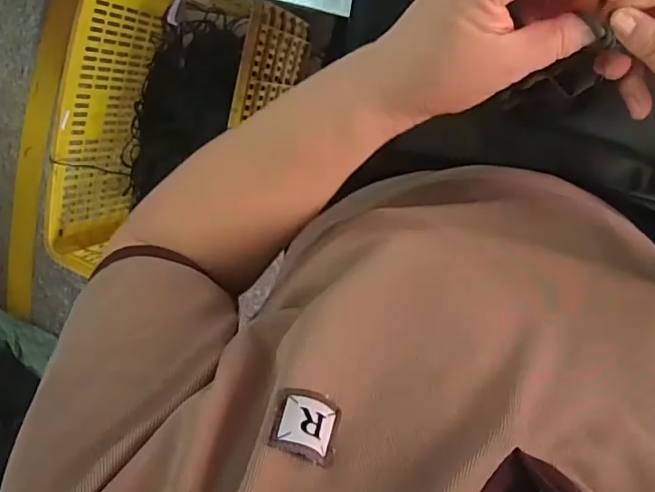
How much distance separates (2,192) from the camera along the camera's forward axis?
1463 mm

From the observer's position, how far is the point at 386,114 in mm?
283

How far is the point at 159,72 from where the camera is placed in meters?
1.17

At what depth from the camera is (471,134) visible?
1.607 ft

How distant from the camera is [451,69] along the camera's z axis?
0.26 meters

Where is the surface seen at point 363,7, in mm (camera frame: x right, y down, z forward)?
(27, -208, 457)

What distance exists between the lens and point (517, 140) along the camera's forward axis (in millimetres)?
477

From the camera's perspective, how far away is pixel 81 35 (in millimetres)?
960

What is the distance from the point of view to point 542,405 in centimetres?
21.6

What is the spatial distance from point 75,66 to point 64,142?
150 mm

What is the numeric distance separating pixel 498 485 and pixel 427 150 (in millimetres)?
377

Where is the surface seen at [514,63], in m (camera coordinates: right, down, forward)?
(0.093, -0.090, 0.256)

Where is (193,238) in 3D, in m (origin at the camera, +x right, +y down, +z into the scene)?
(-0.082, -0.003, 0.332)

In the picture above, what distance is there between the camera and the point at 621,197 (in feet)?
1.51
